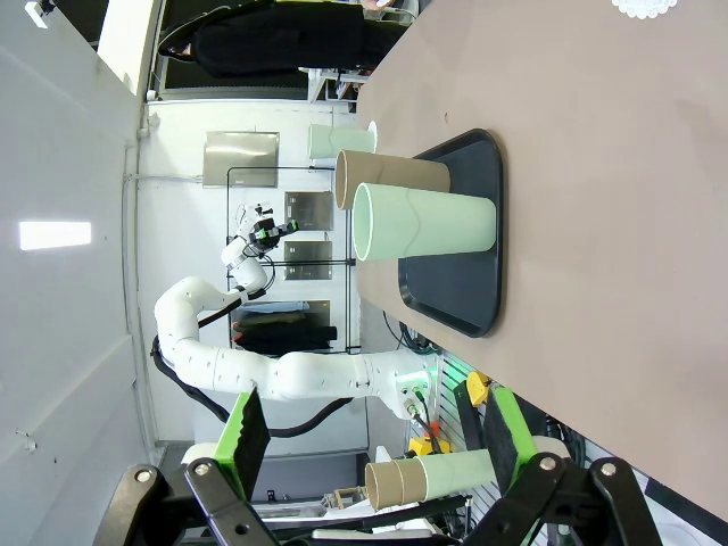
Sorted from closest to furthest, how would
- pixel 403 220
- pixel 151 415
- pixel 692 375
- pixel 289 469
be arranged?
pixel 692 375, pixel 403 220, pixel 151 415, pixel 289 469

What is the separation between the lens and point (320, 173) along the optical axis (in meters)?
4.292

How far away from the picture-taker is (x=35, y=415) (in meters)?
1.804

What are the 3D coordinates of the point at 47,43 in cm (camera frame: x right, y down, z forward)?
(-196.9, -147.0, 165.6)

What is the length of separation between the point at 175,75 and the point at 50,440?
12.920ft

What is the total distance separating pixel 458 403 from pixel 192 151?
4.086 m

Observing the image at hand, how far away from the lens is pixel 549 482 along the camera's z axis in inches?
3.38

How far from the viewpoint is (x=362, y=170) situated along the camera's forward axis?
539mm

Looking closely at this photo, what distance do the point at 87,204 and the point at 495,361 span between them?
3.348 metres

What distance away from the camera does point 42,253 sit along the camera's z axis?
2.040 m

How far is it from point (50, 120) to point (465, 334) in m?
2.827

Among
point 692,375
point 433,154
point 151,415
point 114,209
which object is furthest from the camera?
point 151,415

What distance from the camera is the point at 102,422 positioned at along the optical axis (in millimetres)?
2788

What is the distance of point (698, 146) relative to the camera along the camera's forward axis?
204 mm

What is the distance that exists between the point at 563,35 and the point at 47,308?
9.553 ft

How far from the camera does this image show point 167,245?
3.970 metres

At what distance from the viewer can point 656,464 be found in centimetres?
23.9

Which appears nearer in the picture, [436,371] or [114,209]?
[436,371]

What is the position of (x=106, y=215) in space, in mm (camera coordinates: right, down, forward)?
(-2332, -600, 3151)

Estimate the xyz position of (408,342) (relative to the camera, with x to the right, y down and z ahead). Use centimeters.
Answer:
(10.7, 15.4, 104.4)

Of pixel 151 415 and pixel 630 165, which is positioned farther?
pixel 151 415

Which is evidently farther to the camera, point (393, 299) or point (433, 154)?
point (393, 299)

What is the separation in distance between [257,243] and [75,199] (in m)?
2.319
